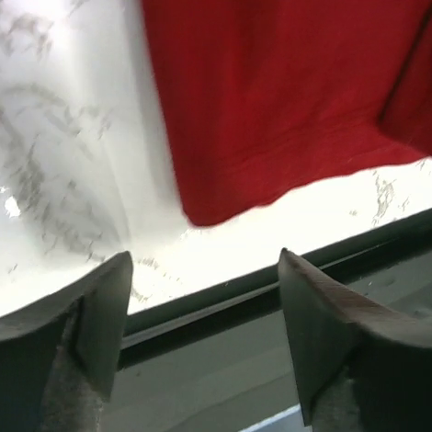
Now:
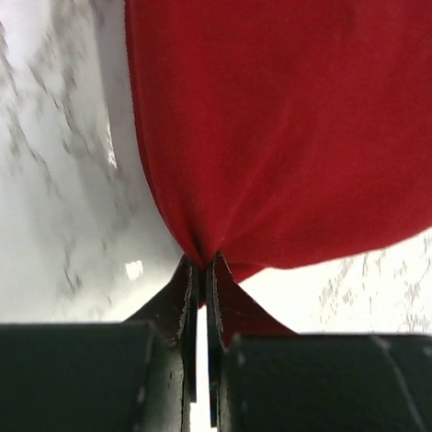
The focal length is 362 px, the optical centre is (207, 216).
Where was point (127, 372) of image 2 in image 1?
on the gripper
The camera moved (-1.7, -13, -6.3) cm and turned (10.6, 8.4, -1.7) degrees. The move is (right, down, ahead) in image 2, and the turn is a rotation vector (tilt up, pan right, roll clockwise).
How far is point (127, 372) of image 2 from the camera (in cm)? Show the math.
Match in image 1: it moves with the camera, so can't triangulate
Depth by eye ≈ 3.2 cm
